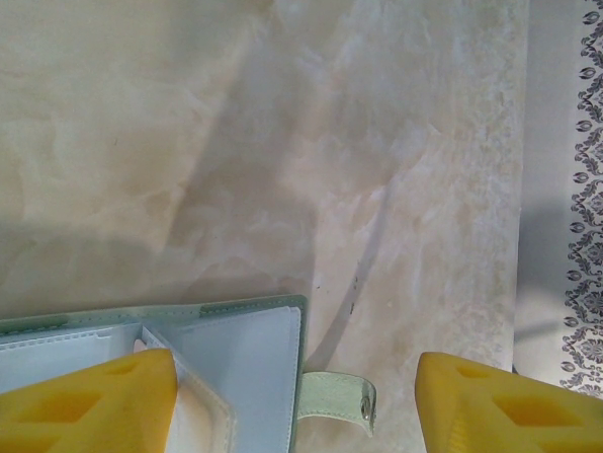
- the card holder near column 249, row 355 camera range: 6.3 in
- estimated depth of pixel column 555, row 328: 20.1 in
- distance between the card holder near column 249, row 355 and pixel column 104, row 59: 4.6 in
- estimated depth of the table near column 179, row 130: 5.4 in
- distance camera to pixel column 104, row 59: 4.6 in
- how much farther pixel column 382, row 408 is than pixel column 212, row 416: 6.4 in
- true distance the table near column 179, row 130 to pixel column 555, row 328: 21.6 in
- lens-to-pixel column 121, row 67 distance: 4.7 in
